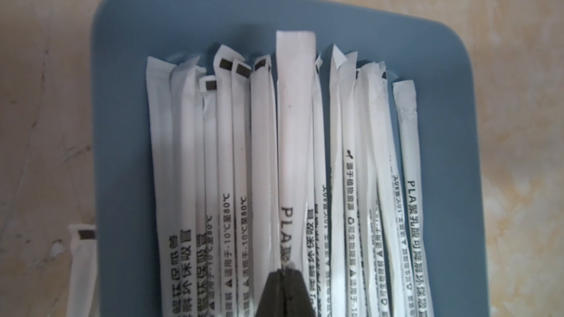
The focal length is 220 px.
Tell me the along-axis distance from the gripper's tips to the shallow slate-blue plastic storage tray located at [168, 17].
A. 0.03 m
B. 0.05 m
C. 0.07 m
B.
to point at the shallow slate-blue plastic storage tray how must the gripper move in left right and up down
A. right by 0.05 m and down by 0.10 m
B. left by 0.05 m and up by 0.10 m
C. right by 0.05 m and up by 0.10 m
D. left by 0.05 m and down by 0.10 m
B.
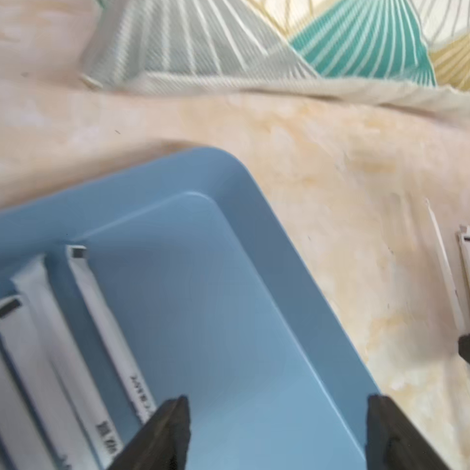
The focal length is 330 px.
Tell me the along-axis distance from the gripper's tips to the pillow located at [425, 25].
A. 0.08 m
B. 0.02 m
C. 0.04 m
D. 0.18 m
D.
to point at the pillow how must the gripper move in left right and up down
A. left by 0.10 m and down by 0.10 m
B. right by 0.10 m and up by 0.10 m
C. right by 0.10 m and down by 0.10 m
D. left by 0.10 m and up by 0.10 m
B.
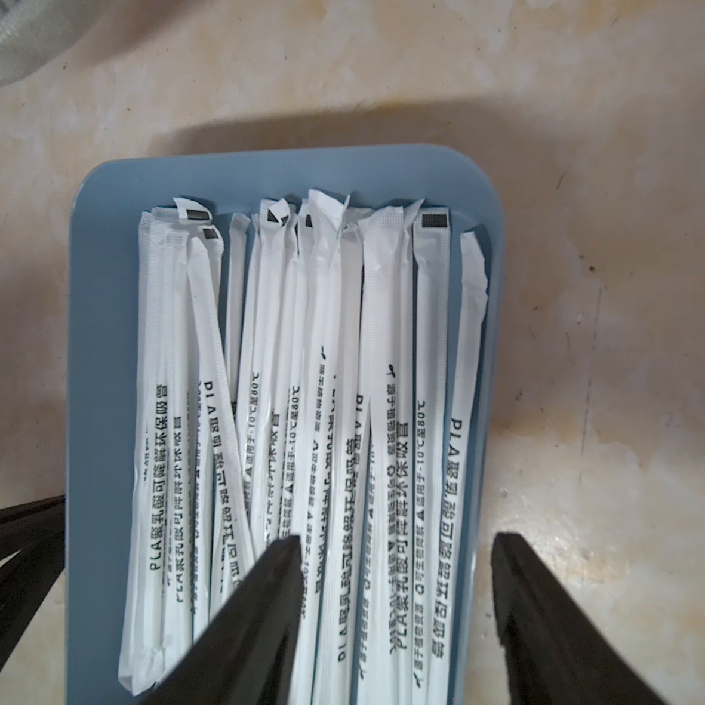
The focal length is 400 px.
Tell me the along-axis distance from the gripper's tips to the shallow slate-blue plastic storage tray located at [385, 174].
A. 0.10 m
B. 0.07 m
A.
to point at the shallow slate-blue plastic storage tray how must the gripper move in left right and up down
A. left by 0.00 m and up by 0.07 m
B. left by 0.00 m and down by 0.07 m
A.
